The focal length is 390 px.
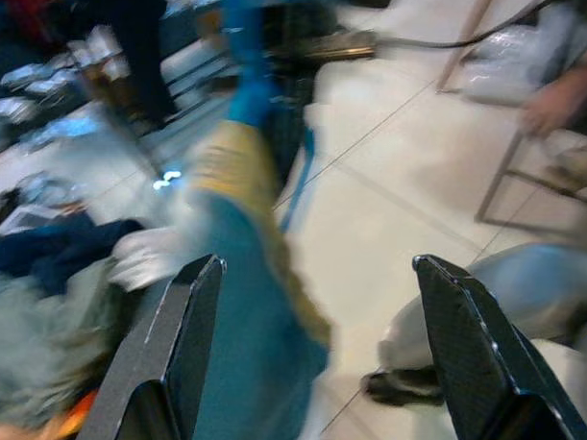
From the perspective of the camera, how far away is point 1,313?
408 mm

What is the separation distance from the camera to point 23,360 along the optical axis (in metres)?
0.385

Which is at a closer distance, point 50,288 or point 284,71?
point 284,71

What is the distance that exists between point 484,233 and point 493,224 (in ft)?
0.150

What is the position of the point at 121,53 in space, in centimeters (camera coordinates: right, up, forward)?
(-52.5, 50.9, 117.7)

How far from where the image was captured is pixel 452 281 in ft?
0.303

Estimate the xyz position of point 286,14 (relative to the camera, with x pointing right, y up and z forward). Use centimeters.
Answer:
(-0.4, 11.9, 22.3)

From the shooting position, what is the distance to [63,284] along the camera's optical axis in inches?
16.48

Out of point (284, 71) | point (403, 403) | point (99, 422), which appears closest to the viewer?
point (99, 422)

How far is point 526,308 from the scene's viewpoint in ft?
1.154

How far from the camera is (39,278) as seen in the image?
0.434 meters

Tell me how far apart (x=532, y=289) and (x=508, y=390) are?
33.4cm

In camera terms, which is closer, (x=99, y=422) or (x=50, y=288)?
(x=99, y=422)

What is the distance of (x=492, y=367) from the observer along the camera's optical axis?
7.2 cm

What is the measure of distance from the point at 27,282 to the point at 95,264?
0.145 metres

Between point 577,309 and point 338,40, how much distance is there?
12.03 inches

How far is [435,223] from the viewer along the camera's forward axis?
3.845 ft
